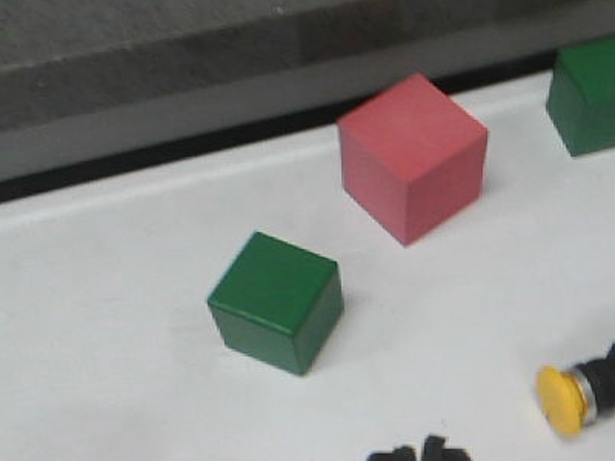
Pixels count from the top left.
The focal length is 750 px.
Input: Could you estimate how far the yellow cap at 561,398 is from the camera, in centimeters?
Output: 36.1cm
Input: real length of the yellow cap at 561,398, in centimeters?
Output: 3.5cm
